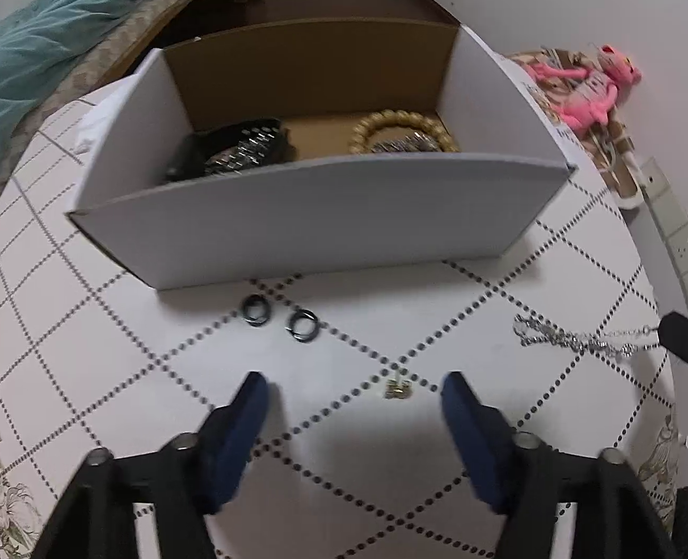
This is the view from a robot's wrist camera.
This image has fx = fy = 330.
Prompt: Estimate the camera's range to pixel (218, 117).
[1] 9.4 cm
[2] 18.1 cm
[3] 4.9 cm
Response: 2

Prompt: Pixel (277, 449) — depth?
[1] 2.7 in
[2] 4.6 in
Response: 2

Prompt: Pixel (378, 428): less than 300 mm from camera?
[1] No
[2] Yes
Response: 2

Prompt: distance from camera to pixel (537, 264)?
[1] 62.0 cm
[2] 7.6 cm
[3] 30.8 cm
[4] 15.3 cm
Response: 4

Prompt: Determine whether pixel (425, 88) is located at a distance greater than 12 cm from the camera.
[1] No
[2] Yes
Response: 2

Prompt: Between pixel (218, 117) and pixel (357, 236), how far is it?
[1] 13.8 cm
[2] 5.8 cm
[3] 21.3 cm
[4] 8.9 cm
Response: 1

